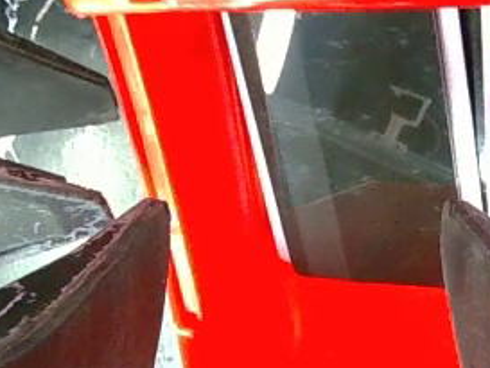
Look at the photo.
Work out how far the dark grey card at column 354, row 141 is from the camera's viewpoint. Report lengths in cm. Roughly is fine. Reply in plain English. From where the picture was taken, the dark grey card at column 354, row 141 is about 19cm away.
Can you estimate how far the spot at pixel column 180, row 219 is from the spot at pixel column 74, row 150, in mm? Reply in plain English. The spot at pixel column 180, row 219 lies at a distance from the spot at pixel column 74, row 150 of about 105mm.
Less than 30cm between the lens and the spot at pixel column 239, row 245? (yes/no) yes
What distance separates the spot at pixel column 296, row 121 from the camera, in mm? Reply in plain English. The depth of the spot at pixel column 296, row 121 is 191mm.
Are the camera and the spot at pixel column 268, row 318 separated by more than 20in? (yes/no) no
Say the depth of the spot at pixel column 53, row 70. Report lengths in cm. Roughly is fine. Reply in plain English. In this image, the depth of the spot at pixel column 53, row 70 is roughly 20cm.
